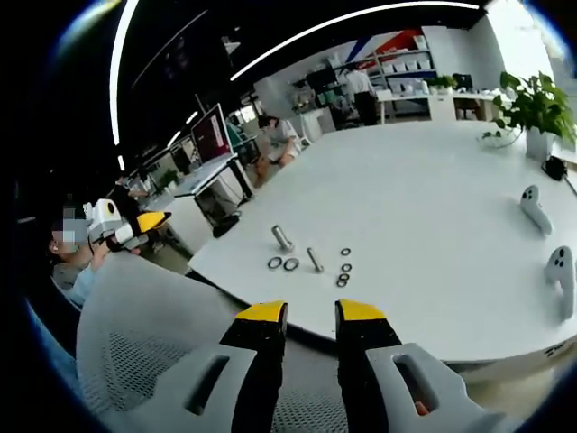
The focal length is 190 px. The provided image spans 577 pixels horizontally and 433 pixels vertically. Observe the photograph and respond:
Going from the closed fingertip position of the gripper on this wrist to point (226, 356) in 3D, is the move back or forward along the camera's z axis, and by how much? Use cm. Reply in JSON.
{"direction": "back", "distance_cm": 7.4}

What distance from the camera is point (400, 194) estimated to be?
17.17 inches

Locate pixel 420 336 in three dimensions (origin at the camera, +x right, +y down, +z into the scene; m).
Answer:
(0.156, 0.158, 0.179)

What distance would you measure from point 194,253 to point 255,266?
203.0cm

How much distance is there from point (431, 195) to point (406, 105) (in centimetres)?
495.3

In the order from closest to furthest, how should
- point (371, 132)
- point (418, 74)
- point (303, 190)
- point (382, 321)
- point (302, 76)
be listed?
point (382, 321) < point (303, 190) < point (371, 132) < point (418, 74) < point (302, 76)

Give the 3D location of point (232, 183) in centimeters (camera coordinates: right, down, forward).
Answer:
(-88.3, -41.2, 224.7)

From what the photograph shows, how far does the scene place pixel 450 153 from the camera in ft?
1.63

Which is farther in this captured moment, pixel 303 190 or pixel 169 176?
pixel 169 176

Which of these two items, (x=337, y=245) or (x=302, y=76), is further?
(x=302, y=76)

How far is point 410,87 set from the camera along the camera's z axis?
2373mm

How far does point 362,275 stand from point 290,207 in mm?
334

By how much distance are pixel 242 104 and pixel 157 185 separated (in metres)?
3.24

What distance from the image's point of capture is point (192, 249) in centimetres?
198.8

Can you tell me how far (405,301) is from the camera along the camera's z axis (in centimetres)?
23.1

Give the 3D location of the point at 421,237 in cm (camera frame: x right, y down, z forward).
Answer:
(22.4, 4.0, 30.9)

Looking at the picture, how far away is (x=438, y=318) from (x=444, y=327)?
0.057ft

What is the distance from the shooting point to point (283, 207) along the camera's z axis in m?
0.59

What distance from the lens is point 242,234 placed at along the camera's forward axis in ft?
1.84

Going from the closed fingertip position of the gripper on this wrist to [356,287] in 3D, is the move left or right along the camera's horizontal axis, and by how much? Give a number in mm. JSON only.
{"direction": "right", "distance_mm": 76}

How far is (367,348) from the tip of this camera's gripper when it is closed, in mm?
71

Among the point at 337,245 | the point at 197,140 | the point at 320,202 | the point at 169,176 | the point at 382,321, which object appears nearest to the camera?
the point at 382,321

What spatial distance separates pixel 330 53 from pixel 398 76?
216.4 centimetres

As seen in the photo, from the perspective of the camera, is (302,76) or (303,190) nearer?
(303,190)

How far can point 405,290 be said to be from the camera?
0.24 meters

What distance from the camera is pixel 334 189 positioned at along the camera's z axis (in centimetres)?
57.3

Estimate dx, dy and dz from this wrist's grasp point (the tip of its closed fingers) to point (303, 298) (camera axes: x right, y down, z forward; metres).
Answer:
(-0.010, 0.085, 0.179)
